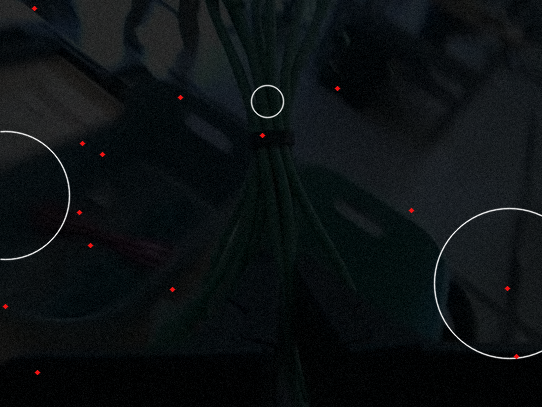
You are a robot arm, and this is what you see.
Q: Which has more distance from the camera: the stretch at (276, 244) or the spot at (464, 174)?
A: the spot at (464, 174)
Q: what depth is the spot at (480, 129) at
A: 3.57 meters
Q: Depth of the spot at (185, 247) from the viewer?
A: 0.27 meters
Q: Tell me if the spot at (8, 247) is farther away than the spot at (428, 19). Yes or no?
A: no
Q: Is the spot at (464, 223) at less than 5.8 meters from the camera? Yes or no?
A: yes
